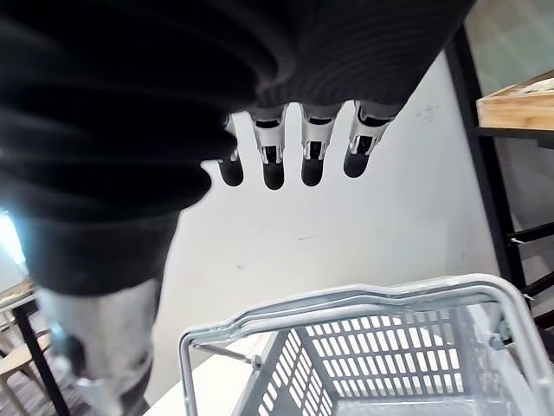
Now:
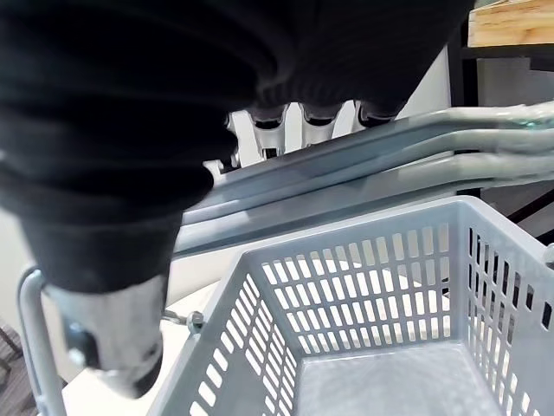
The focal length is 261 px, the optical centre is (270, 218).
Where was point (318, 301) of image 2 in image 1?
[348, 352]
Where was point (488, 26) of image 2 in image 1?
[495, 112]
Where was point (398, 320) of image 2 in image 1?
[416, 374]
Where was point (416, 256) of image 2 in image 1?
[423, 321]
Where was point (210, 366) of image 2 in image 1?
[265, 394]
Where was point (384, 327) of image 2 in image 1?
[404, 379]
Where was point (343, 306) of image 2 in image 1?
[368, 358]
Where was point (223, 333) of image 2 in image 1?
[274, 372]
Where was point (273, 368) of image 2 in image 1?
[311, 404]
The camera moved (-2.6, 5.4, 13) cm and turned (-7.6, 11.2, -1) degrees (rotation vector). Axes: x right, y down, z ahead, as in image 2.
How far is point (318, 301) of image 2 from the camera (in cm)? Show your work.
Match in image 1: (348, 352)
Lens distortion: small
Without the rotation = (348, 352) rotated by (7.6, -11.2, 1) degrees = (290, 308)
Disparity in x = 290 − 318 = -28 px
Pixels from centre = 290 − 270 = 20 px
Depth = (focal length × move right − pixels from centre × move ahead) / disparity = (261 × (-2.6) − 20 × 13) / (-28) = (-678.6 − 260) / (-28) = -938.6 / (-28) = 33.5 cm
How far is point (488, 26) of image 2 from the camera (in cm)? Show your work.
Match in image 1: (495, 112)
Lens distortion: too large to triangulate
Estimated depth ≈ 44.7 cm
